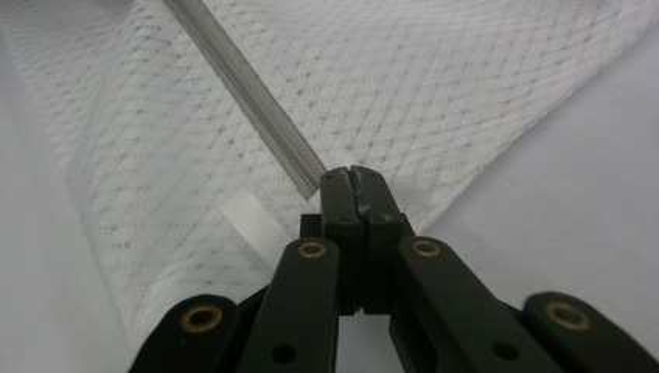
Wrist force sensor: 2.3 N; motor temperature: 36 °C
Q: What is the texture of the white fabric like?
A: It is a mesh with rows of small holes.
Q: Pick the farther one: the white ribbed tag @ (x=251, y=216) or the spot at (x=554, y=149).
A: Farther: the spot at (x=554, y=149)
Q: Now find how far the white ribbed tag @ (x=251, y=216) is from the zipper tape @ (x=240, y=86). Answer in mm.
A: Approximately 60mm.
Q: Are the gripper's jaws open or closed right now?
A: The gripper's jaws are closed.
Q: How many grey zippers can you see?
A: There is one grey zipper.
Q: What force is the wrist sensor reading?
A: 2.3 N
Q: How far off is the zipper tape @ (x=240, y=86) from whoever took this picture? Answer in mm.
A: I'd say 129mm.
